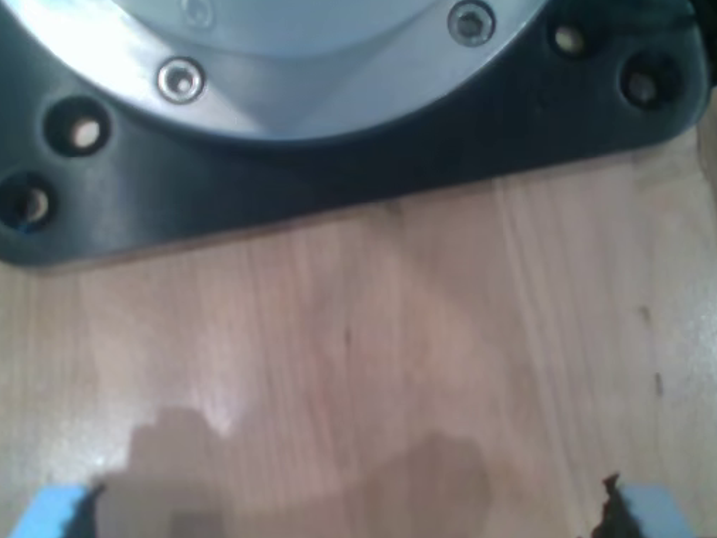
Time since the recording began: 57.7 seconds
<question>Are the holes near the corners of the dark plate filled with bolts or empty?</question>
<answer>The holes near the corners look empty.</answer>
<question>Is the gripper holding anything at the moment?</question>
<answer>No, there is nothing between the gripper's fingertips except a view of the wooden surface.</answer>
<question>What's the distance to the black arm base plate @ (323,172) from the camera position, in centimetres? Round it. Say it as you would aloud.</question>
<answer>fifteen centimetres</answer>
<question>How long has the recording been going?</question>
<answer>The recording has been going for 57.7 seconds.</answer>
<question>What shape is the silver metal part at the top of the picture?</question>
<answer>Round, like a disc</answer>
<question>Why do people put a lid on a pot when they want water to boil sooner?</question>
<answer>The lid traps heat and steam, so the water warms up faster.</answer>
<question>Estimate the camera's range to the surface at (401,387). [centimetres] Round it. Say it as you would aloud.</question>
<answer>seventeen centimetres</answer>
